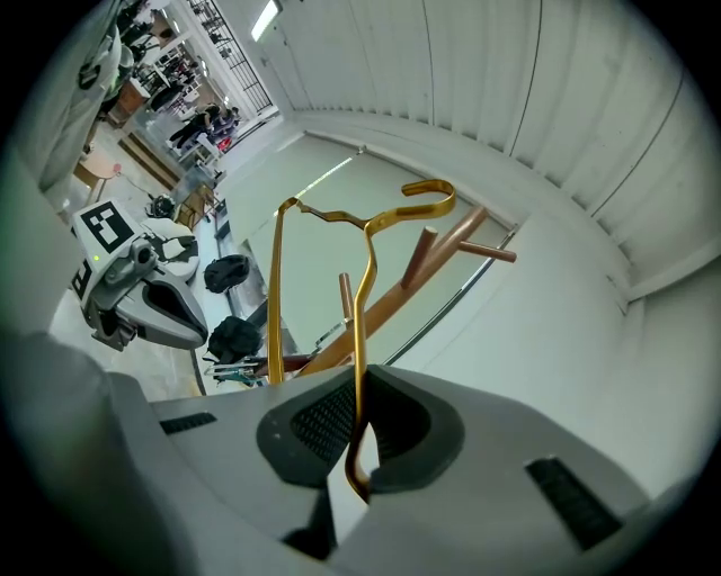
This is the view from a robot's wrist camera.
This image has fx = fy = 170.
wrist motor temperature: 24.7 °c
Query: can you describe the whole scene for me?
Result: a wide-angle camera looks out over a grey gripper with dark pads that's holding a gold hanger, with a brown wooden peg rack just behind it. another grey and white device with a black and white square marker is off to the left. the walls are pale, and there's a cluttered space with furniture and equipment in the far background.
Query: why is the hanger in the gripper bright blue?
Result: it's actually gold-coloured, not blue.
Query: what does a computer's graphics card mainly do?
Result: it mainly renders images and video for the screen.
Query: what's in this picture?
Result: a robot gripper is holding a gold-coloured clothes hanger near a wooden rack with pegs, in a white-walled room with a cluttered area in the background.
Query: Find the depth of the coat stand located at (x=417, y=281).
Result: Around 239 mm.
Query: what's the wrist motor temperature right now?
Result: the wrist motor is at 24.7 °c.
